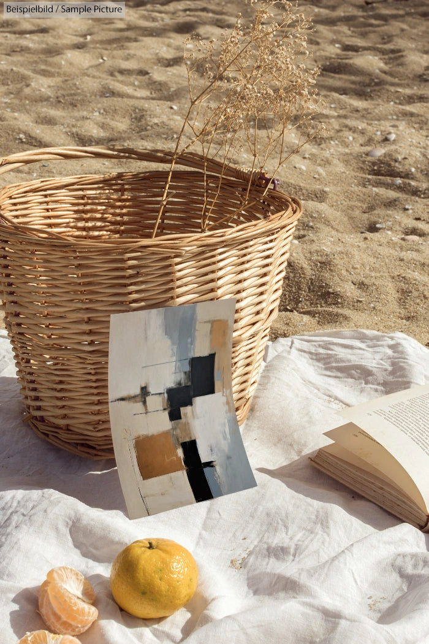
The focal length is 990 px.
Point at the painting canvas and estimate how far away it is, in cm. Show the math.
Location: (174, 407)
Opposite edges: (170, 306), (178, 505)
Span in pixels = √((178 - 170)² + (505 - 306)²) = 199 px
True span ≈ 16.9 cm
Depth = focal length · true span / span in pixels = 990 · 16.9 / 199 = 84.1 cm
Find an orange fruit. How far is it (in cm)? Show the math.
Location: (153, 578)
Opposite edges: (112, 589), (196, 567)
Span in pixels = √((196 - 112)² + (589 - 567)²) = 87 px
True span ≈ 6.3 cm
Depth = focal length · true span / span in pixels = 990 · 6.3 / 87 = 71.7 cm
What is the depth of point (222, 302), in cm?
84.3
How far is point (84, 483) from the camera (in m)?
0.88
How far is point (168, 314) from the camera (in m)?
0.82
